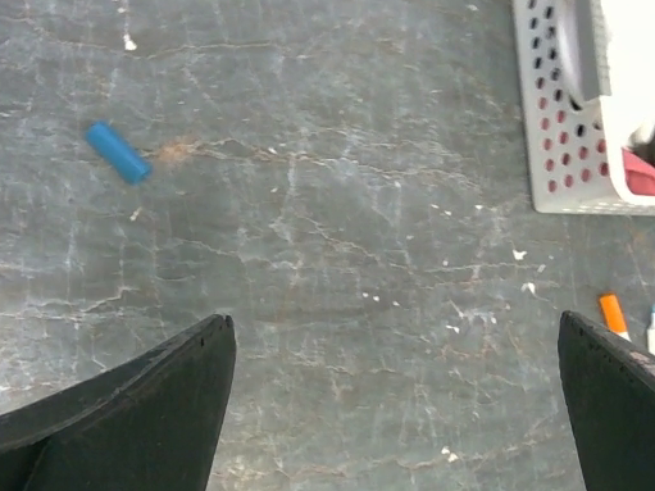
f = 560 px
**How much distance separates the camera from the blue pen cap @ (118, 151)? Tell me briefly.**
About 273 mm from the camera.

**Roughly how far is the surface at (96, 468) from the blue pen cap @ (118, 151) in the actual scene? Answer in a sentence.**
That's roughly 212 mm.

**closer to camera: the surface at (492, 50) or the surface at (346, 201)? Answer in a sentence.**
That's the surface at (346, 201).

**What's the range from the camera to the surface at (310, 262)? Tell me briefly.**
Roughly 312 mm from the viewpoint.

